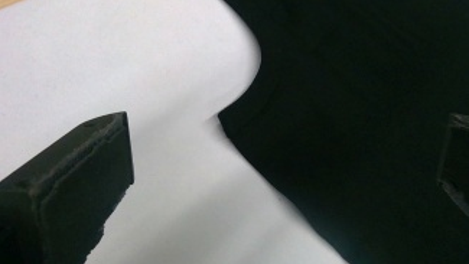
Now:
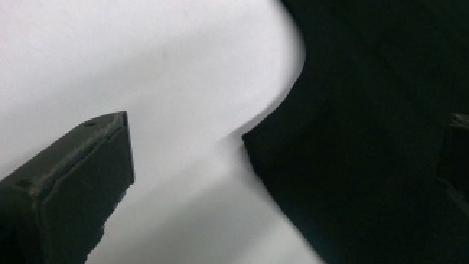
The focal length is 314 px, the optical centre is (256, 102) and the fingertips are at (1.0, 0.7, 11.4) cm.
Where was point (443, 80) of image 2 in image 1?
[370, 66]
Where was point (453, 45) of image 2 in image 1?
[380, 39]
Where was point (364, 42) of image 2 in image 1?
[306, 45]
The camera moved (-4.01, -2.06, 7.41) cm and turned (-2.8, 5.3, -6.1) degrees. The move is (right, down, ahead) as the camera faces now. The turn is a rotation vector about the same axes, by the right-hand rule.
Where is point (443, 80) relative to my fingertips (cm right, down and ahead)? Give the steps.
Match in image 1: (370, 66)
Lens distortion: small
Corrected for the turn = (370, 66) rotated by (2.8, -5.3, 6.1) degrees = (343, 62)
Shift in x = 343 - 443 = -100 px
Pixels from centre = 343 - 256 = 87 px
Depth = (focal length * move right - pixels from centre * move ahead) / shift = (314 * (-4.01) - 87 * 7.41) / (-100) = (-1259.14 - 644.67) / (-100) = -1903.81 / (-100) = 19.0 cm
Right of the camera = (x - centre x) * depth / focal length = (443 - 256) * 19.0 / 314 = 11.3 cm
Down from the camera = (y - centre y) * depth / focal length = (80 - 102) * 19.0 / 314 = -1.3 cm
Offset = (right, down, depth) - fingertips = (11.3, -1.3, 19.0) - (1.0, 0.7, 11.4) = (10.3, -2.0, 7.6) cm
Is that point where the fingertips would close? no
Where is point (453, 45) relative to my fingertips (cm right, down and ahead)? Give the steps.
Match in image 1: (380, 39)
Lens distortion: small
Corrected for the turn = (380, 39) rotated by (2.8, -5.3, 6.1) degrees = (355, 37)
Shift in x = 355 - 453 = -98 px
Pixels from centre = 355 - 256 = 99 px
Depth = (focal length * move right - pixels from centre * move ahead) / shift = (314 * (-4.01) - 99 * 7.41) / (-98) = (-1259.14 - 733.59) / (-98) = -1992.73 / (-98) = 20.3 cm
Right of the camera = (x - centre x) * depth / focal length = (453 - 256) * 20.3 / 314 = 12.7 cm
Down from the camera = (y - centre y) * depth / focal length = (45 - 102) * 20.3 / 314 = -3.7 cm
Offset = (right, down, depth) - fingertips = (12.7, -3.7, 20.3) - (1.0, 0.7, 11.4) = (11.7, -4.4, 8.9) cm
Is that point where the fingertips would close? no
